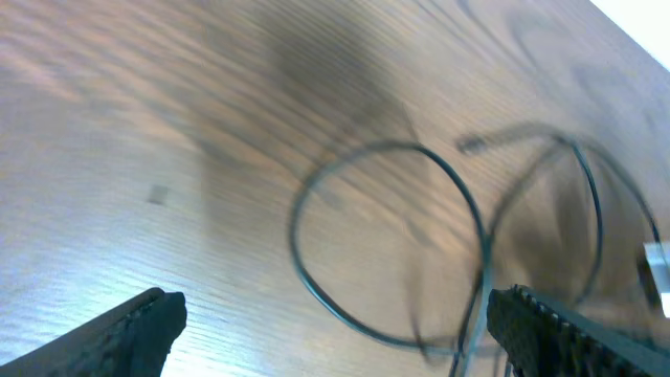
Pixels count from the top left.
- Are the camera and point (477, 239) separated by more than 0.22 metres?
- yes
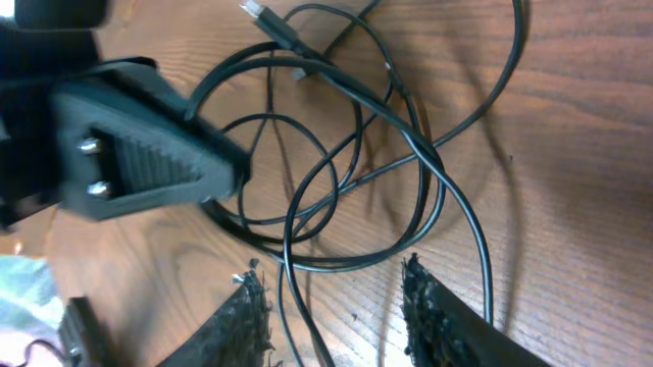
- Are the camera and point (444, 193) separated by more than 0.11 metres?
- yes
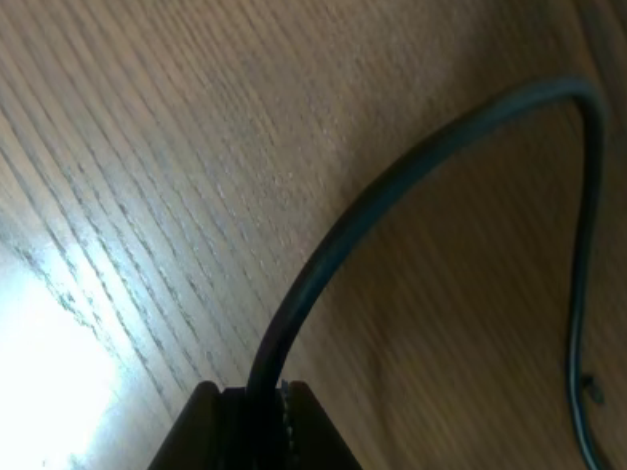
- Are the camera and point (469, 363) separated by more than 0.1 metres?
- yes
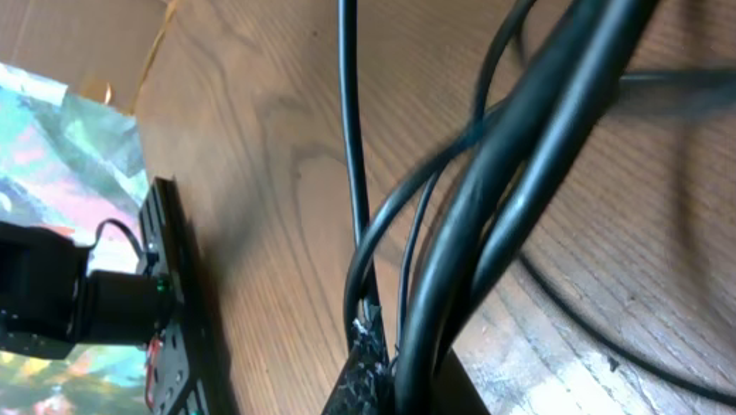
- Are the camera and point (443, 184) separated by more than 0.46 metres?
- no
